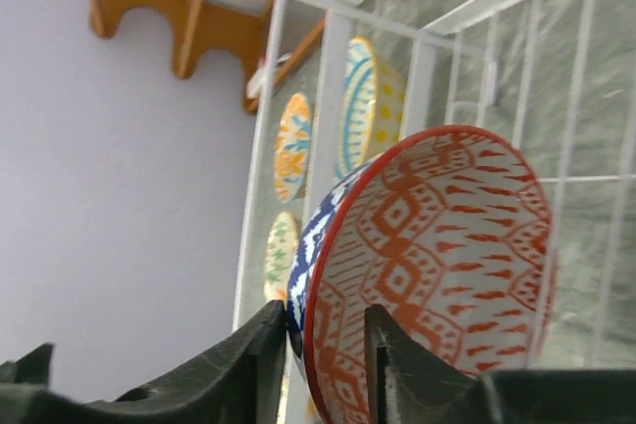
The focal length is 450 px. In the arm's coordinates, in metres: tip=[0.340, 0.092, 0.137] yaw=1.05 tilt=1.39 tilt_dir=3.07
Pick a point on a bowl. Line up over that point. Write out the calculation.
Bowl: at (432, 234)
Where the gripper would land: (536, 314)
Error right in the picture ~ -0.006 m
Error up in the picture ~ 0.030 m
Picture right, in the arm's axes = (cos(yaw), sin(yaw)) = (cos(1.05), sin(1.05)) = (0.498, 0.867)
Picture up, in the arm's axes = (-sin(yaw), cos(yaw)) = (-0.867, 0.498)
Move = error right * picture right + error up * picture up = -0.006 * (0.498, 0.867) + 0.030 * (-0.867, 0.498) = (-0.029, 0.010) m
Target = tip + move = (0.340, 0.092) + (-0.029, 0.010) = (0.311, 0.102) m
Distance to move = sqrt((-0.029)**2 + 0.010**2) = 0.031 m
Lined up already (within 0.02 m)? 0.031 >= 0.02, so no
